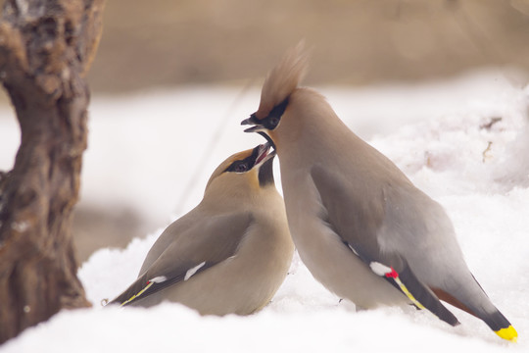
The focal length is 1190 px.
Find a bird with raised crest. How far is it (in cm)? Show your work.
Location: (362, 209)
Endpoints: (263, 85), (506, 338)
Size in pixels = √((506 - 263)² + (338 - 85)²) = 351 px
True size ≈ 18.0 cm
Distance = focal length · true size / size in pixels = 1190 · 18.0 / 351 = 61.0 cm
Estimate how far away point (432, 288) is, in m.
0.589
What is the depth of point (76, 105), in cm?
48.3
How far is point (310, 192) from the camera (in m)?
0.618
